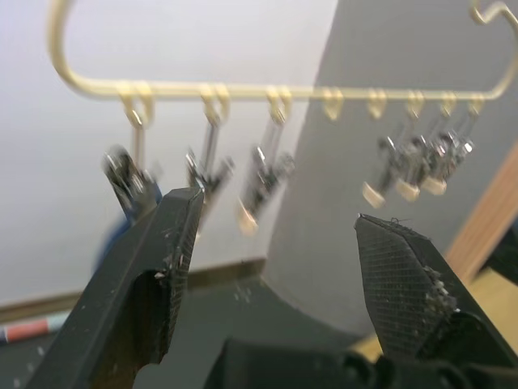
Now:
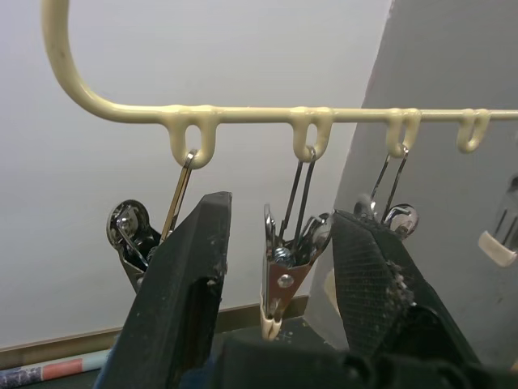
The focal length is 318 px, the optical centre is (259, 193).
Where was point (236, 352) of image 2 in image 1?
on the gripper
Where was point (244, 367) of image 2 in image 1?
on the gripper
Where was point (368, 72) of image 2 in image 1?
[322, 48]
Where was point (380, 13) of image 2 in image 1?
out of view
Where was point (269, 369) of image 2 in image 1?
on the gripper
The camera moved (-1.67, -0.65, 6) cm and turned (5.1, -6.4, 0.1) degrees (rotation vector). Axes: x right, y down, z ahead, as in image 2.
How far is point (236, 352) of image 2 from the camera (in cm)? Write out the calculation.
Same point in image 1: it moves with the camera, so can't triangulate
Depth ≈ 4.8 cm
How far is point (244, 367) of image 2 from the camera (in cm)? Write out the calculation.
Same point in image 1: it moves with the camera, so can't triangulate
Depth ≈ 4.6 cm
